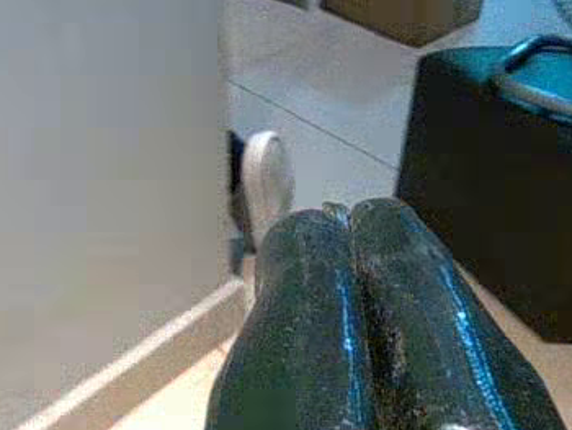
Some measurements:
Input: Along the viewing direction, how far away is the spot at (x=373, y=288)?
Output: Maybe 7.5 cm.
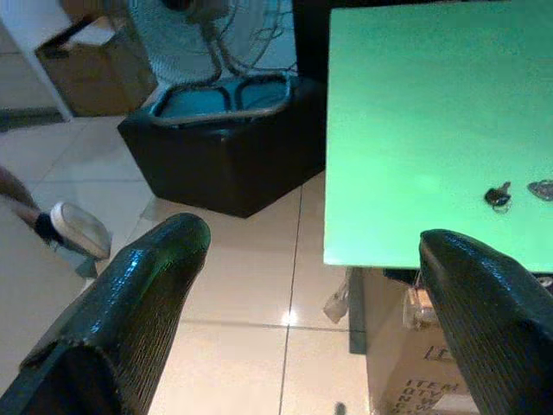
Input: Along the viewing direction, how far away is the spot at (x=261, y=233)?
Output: Maybe 99.6 cm.
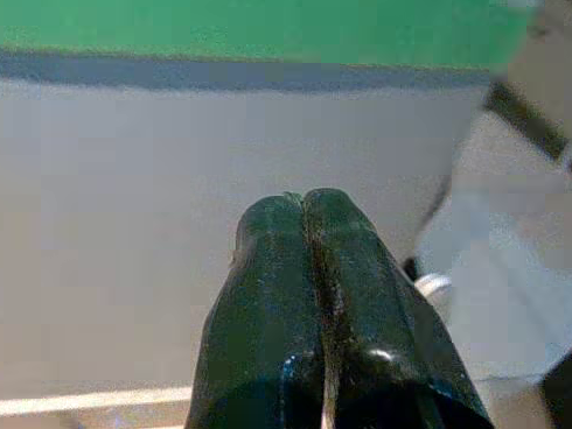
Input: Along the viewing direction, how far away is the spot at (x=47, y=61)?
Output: Maybe 32.3 cm.
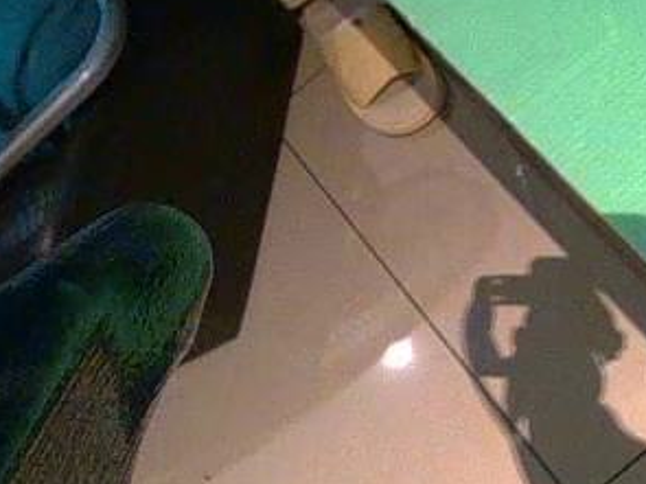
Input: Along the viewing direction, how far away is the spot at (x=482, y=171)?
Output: Maybe 85.2 cm.
